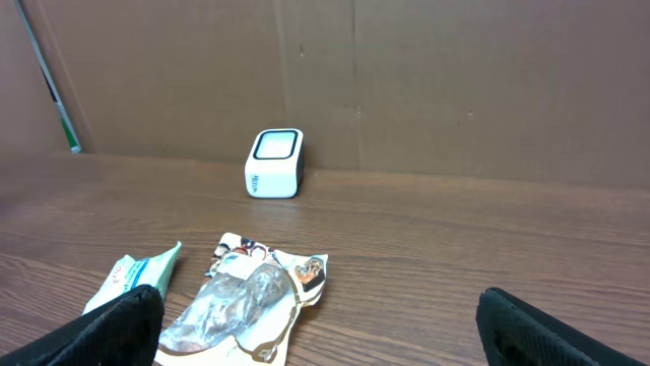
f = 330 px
The camera is separated from the teal packet by 14.4 inches.
